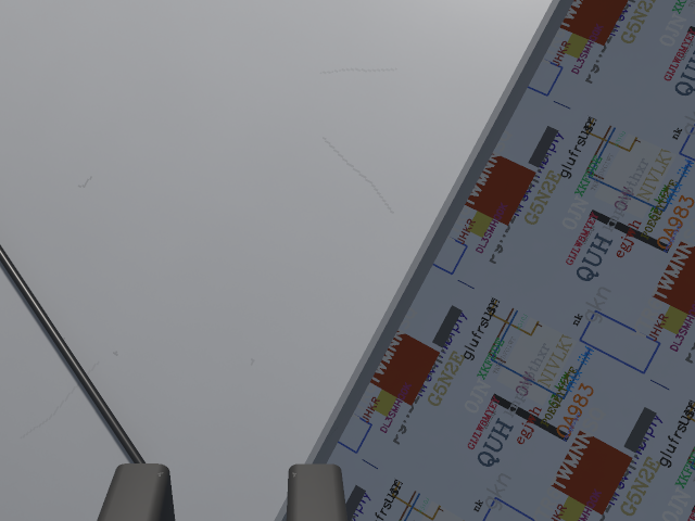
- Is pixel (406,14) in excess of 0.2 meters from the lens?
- yes
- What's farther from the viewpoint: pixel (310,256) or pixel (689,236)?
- The more distant is pixel (689,236).
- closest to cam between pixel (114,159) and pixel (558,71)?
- pixel (114,159)
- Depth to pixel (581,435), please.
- Depth: 0.939 meters.
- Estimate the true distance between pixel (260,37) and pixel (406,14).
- Somewhere around 0.056 meters.
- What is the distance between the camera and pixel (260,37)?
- Estimated at 0.322 meters.
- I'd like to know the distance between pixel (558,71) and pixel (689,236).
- About 0.241 meters.
